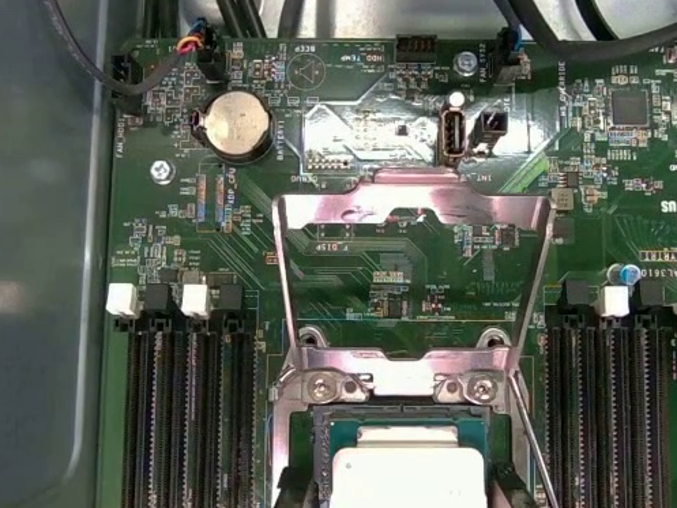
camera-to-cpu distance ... 13.0 centimeters
